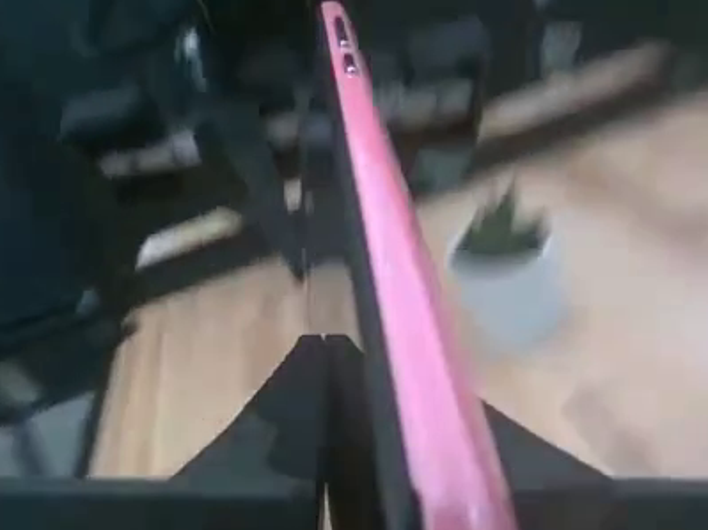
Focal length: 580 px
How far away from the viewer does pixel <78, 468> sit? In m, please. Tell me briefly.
In this image, the depth of pixel <78, 468> is roughly 0.473m.
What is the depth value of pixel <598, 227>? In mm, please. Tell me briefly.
Relative to the camera, pixel <598, 227> sits at a depth of 554mm.
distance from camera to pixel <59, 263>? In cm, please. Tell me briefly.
Pixel <59, 263> lies at roughly 64.5cm from the camera.
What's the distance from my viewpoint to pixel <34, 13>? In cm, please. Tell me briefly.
From the viewpoint of this photo, pixel <34, 13> is 51.0cm away.
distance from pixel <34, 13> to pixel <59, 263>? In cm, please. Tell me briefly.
distance from pixel <34, 13> to pixel <59, 263> is roughly 27.7cm
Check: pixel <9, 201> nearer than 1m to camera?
yep
